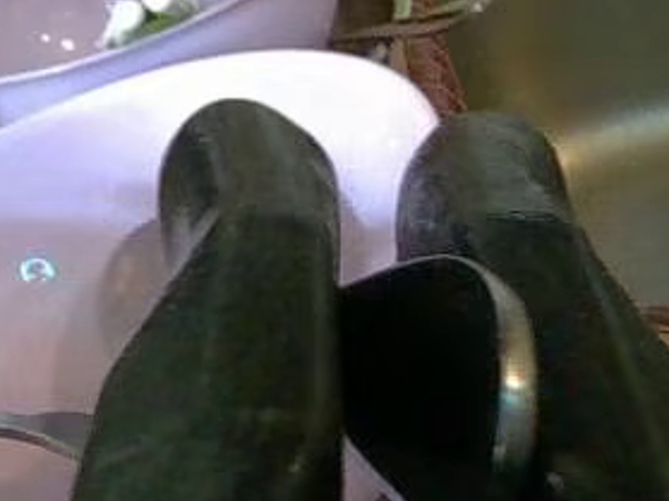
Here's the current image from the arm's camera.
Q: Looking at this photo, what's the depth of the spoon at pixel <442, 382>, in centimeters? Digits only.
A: 7.1
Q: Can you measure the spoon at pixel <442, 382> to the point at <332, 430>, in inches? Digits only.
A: 0.4
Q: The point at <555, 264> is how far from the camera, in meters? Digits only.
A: 0.075
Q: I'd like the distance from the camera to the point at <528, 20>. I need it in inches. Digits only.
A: 18.3
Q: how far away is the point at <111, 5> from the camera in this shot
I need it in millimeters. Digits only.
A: 348
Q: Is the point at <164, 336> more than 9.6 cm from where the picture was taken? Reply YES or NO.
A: NO
